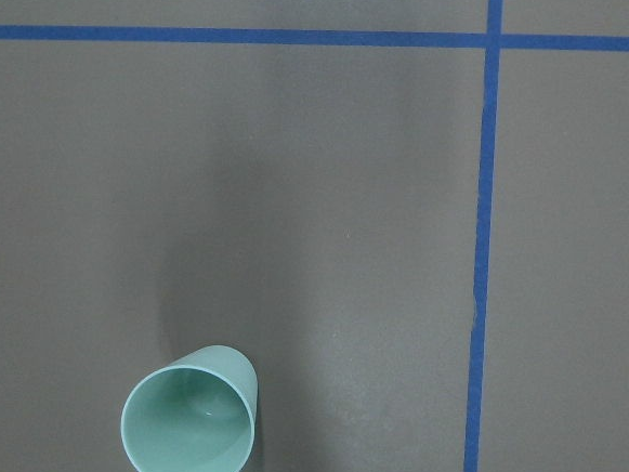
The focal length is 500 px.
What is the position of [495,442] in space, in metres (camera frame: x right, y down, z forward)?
(0.133, 0.152, 0.363)

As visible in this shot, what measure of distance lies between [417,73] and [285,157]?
0.364ft

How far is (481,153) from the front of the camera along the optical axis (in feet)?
1.167

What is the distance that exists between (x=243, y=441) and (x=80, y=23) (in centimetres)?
31.3

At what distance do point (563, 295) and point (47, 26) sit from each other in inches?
16.55

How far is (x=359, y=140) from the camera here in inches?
14.12

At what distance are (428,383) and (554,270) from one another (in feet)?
0.402

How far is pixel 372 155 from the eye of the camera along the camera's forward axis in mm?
359

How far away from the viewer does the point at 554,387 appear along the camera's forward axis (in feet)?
1.181

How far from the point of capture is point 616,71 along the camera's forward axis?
0.349 meters

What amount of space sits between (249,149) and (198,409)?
194 mm

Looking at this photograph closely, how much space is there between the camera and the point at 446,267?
36.0cm

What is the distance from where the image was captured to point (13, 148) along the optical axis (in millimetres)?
369

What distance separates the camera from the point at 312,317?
0.365 meters

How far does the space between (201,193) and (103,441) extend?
0.201m

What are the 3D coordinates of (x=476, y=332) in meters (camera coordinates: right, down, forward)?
(0.118, 0.070, 0.361)

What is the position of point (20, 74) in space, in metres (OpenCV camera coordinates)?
(-0.215, -0.118, 0.366)

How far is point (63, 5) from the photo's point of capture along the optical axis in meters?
0.363
